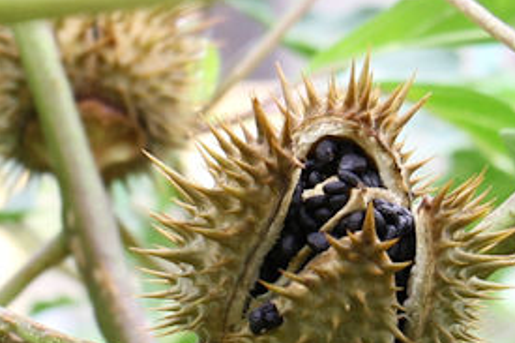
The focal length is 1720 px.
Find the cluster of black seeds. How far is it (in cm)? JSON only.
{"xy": [321, 210], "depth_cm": 22.0}
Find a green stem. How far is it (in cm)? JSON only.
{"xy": [85, 195], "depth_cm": 27.0}
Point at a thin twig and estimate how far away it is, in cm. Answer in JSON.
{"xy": [482, 15], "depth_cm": 23.9}
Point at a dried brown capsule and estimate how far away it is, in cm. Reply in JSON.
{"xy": [324, 267], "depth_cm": 21.4}
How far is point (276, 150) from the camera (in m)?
0.221
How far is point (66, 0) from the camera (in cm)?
15.5
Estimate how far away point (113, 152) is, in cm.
30.5
